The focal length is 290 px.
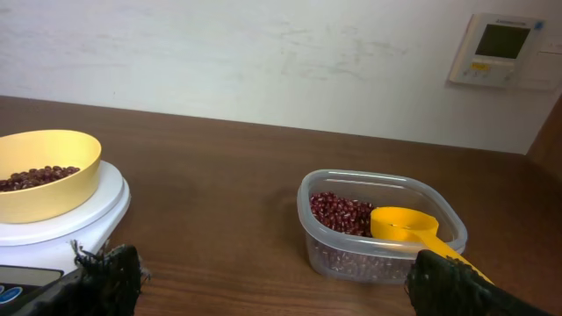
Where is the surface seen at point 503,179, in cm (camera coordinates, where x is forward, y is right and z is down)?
(53.3, 42.5, 4.1)

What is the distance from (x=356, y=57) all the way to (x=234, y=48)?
24.0 centimetres

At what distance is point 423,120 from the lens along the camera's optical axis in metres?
0.616

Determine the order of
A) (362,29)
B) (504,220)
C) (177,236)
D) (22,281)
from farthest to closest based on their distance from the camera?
(362,29)
(504,220)
(177,236)
(22,281)

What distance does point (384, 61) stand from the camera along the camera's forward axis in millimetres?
558

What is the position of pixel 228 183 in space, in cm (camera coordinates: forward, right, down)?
(42.2, -7.4, 3.9)

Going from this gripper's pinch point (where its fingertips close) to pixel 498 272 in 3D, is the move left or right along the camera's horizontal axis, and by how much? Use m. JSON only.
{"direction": "right", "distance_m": 0.255}

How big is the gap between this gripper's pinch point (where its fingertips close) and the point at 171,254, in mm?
242

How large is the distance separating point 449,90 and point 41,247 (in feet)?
2.264

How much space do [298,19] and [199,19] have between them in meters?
0.183

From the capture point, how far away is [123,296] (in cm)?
8.6

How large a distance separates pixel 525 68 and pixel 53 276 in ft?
2.592

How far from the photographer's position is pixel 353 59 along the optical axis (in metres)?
0.557

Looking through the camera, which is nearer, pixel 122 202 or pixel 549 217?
pixel 122 202

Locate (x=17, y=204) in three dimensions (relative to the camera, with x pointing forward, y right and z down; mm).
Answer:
(242, -224, 41)

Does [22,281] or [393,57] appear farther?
[393,57]

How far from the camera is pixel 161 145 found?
1.637 feet

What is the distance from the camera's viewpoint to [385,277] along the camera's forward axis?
0.277m

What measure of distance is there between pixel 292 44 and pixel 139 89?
33.3 centimetres

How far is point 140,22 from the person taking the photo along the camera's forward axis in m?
0.534

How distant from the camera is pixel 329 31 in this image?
1.750 ft

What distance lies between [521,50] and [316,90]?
389 millimetres

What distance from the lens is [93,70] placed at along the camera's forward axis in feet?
1.903

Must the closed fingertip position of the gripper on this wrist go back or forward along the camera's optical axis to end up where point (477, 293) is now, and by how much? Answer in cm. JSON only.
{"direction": "back", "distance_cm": 2.9}

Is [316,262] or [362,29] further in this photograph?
[362,29]

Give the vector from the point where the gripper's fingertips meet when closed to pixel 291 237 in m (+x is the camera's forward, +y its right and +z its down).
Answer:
(0.246, 0.015, 0.061)

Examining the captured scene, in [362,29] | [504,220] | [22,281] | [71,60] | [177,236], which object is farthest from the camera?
[71,60]
